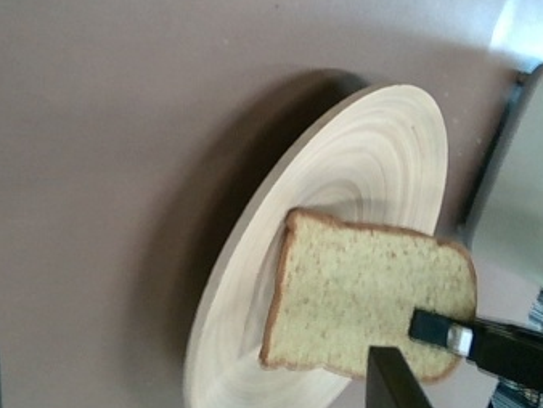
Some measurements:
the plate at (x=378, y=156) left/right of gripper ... right
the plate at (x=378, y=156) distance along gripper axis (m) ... 0.314
